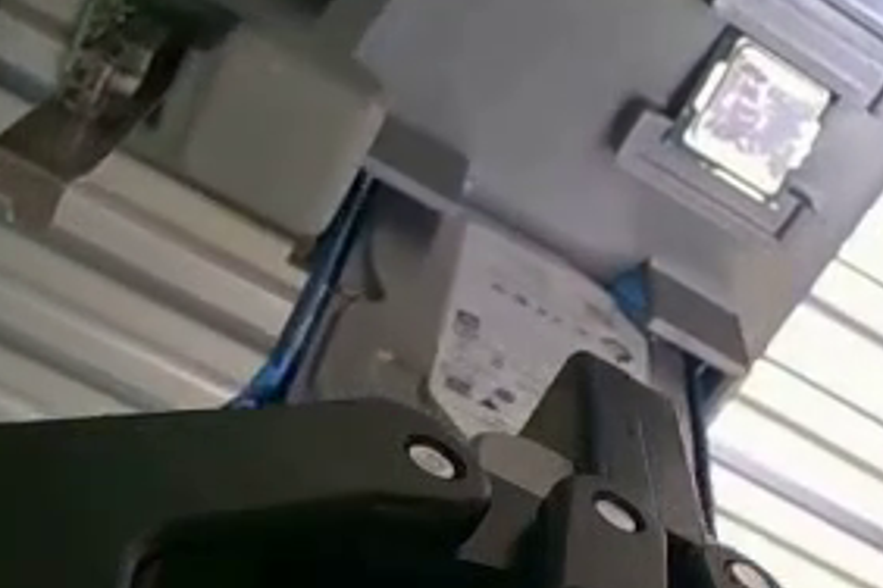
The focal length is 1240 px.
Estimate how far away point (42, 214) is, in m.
0.236
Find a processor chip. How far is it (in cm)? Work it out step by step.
Location: (759, 114)
Opposite edges: (703, 87), (809, 154)
Size in the image = √((809 - 703)² + (154 - 87)²) = 125 px
Actual size ≈ 3.5 cm
Depth = focal length × actual size / size in the image = 1240 × 3.5 / 125 = 34.7 cm
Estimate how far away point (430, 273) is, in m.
0.307
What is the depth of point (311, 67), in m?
0.205
